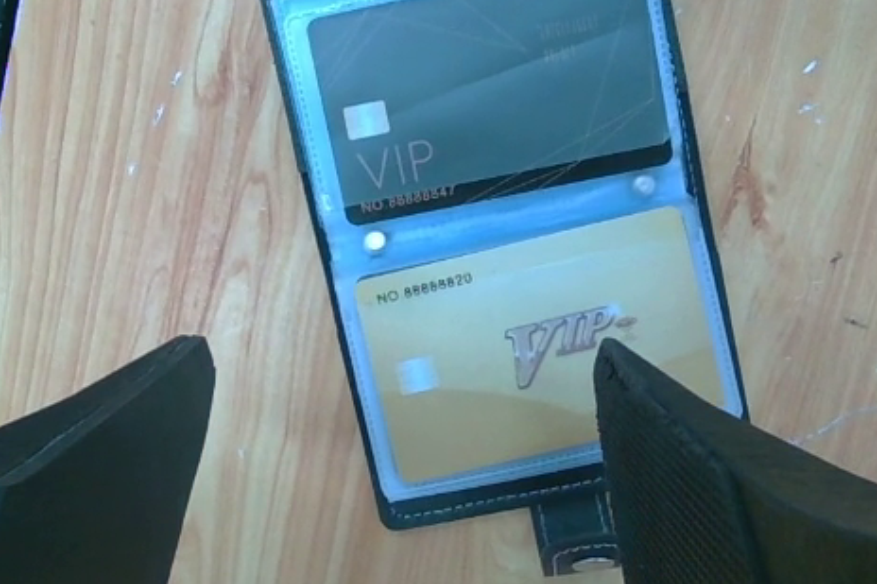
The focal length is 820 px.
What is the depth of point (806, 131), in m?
0.215
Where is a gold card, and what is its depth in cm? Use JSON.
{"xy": [484, 322], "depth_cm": 20.7}
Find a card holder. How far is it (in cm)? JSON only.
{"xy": [475, 33], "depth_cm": 20.5}
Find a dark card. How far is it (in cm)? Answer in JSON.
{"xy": [490, 80], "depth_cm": 20.6}
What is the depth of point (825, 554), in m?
0.060
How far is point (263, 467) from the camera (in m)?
0.227
